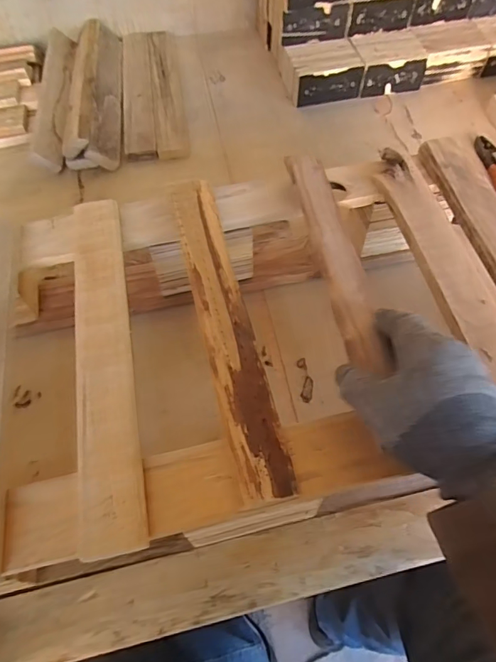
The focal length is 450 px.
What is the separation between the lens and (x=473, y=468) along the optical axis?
0.266m

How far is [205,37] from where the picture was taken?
901 millimetres

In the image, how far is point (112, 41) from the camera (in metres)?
0.859

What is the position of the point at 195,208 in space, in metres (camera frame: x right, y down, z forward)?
(-0.056, -0.132, 0.480)

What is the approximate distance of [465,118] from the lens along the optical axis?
769 mm

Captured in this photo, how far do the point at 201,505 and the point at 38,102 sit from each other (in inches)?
29.37

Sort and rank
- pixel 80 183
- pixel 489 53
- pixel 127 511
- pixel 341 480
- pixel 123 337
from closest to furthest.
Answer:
pixel 127 511 → pixel 341 480 → pixel 123 337 → pixel 80 183 → pixel 489 53

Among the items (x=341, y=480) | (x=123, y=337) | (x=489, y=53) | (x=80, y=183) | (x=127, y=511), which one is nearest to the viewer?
(x=127, y=511)

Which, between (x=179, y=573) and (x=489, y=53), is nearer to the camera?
(x=179, y=573)

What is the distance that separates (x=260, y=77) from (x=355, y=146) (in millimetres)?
260

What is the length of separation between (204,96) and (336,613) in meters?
0.961

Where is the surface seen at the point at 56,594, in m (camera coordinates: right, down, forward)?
(-0.169, 0.232, 0.393)

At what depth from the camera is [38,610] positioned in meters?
0.389

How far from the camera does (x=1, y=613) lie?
1.285ft

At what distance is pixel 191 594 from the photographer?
0.401m

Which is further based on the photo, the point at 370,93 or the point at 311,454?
the point at 370,93

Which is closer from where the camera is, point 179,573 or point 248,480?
point 248,480

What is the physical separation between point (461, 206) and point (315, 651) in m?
0.876

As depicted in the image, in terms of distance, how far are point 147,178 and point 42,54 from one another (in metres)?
0.376

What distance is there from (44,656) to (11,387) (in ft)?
0.883

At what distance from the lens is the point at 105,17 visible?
0.858 m

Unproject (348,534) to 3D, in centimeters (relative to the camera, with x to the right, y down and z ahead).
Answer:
(9.7, 19.7, 43.0)

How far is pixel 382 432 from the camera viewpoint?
11.94 inches
